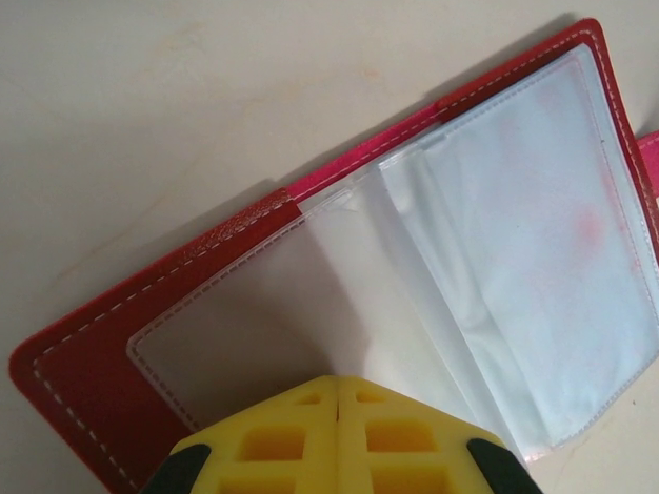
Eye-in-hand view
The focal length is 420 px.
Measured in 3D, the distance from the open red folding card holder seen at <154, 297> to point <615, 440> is 15 cm.
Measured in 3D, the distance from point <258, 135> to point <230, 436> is 6 cm.
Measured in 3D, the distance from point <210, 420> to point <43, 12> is 8 cm.
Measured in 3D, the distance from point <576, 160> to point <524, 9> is 4 cm.
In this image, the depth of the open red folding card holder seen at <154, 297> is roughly 8 cm.
